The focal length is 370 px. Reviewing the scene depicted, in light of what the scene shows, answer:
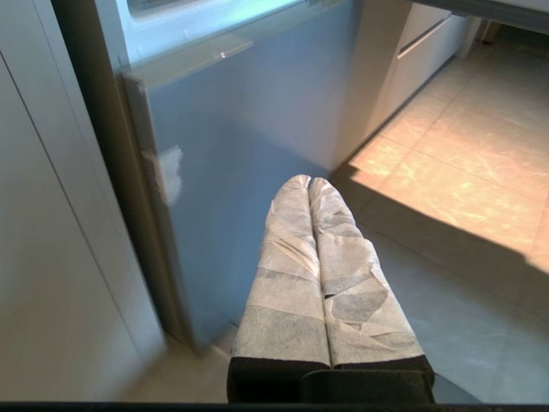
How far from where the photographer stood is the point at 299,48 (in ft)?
2.183

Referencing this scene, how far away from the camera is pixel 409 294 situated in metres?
1.175

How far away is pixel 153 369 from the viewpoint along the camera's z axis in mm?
967

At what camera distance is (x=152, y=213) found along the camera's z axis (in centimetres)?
59.8

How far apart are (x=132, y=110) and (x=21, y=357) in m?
0.416

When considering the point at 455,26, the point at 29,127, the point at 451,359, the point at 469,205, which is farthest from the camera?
the point at 455,26

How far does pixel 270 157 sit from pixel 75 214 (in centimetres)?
37.7

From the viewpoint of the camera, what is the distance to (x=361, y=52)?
3.678ft

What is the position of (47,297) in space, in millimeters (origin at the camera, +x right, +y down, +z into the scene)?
(-335, 136, 545)

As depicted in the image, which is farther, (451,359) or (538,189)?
(538,189)

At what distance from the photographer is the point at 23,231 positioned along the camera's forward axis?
46.3 centimetres

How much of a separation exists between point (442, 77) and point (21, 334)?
242.6 cm

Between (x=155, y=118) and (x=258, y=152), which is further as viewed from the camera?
(x=258, y=152)

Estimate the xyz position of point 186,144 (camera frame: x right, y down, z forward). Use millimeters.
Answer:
(-126, -87, 533)

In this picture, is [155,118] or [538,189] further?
[538,189]

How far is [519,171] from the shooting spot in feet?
5.425

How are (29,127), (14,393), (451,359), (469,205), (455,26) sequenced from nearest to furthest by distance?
(29,127) < (14,393) < (451,359) < (469,205) < (455,26)

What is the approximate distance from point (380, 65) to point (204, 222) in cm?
98.0

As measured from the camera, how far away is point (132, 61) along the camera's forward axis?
0.470 m

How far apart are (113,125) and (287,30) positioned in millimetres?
316

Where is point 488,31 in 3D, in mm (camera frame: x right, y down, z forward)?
(1559, -1269, 2708)

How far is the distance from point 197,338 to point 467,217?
1.107m

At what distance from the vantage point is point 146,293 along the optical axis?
0.768m
